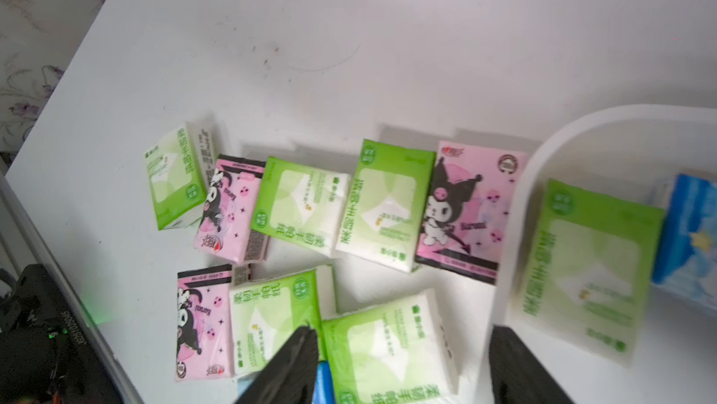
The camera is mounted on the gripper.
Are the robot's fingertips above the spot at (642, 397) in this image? Yes
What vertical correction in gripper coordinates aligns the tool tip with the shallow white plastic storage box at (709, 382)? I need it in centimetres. Down by 6.6 centimetres
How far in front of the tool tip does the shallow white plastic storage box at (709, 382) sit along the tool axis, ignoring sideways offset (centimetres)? 2.9 centimetres
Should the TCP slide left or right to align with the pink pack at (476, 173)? Right
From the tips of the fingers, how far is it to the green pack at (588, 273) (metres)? 0.108 metres
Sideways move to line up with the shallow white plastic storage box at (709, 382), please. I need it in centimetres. Right by 15.7 centimetres
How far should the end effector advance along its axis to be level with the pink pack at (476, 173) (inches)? 3.7 inches
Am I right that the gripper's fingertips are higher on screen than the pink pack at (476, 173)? No
